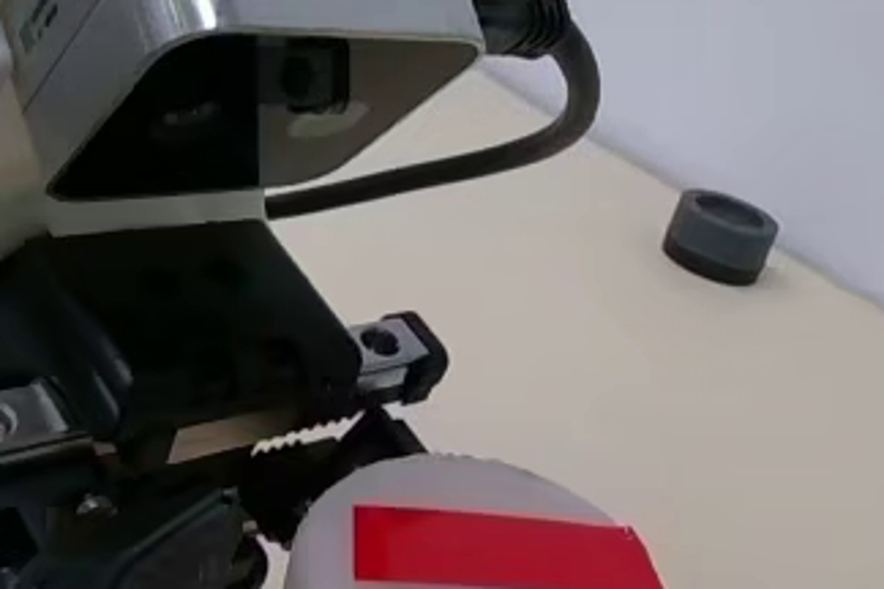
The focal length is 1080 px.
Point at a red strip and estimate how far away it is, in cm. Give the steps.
Location: (462, 549)
Opposite edges: (355, 535), (655, 574)
Span in the image = sqrt((655 - 355)**2 + (574 - 535)**2) = 303 px
Actual span ~ 3.5 cm
Distance = focal length * actual span / span in the image = 1080 * 3.5 / 303 = 12.5 cm
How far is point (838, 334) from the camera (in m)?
0.631
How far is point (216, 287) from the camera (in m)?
0.147
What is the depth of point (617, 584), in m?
0.120
